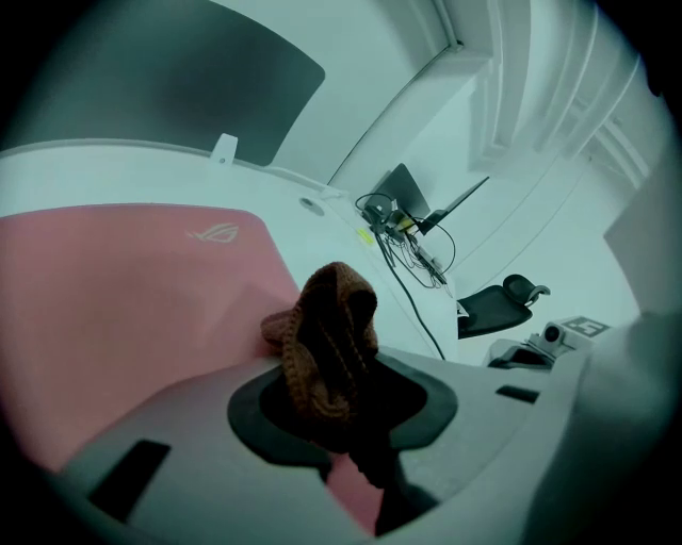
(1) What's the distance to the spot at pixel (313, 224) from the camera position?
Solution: 30.1 cm
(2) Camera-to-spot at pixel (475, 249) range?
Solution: 120.6 cm
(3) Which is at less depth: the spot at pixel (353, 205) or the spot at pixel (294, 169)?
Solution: the spot at pixel (353, 205)
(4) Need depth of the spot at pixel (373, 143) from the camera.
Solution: 60.2 cm
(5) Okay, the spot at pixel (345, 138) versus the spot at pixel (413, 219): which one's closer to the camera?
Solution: the spot at pixel (345, 138)
